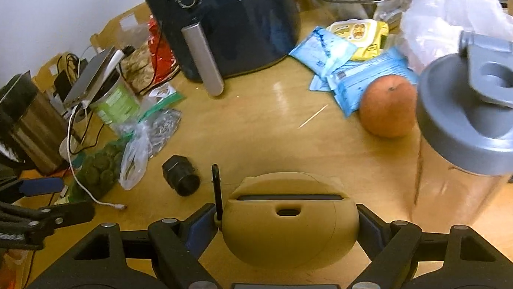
To fit around the tan rounded case at (290,218), the fingers should spread 6.1 centimeters.
The scene depth at the tan rounded case at (290,218) is 11.3 centimeters.
The range from the camera to the wooden table at (325,143) is 37.1 centimeters.
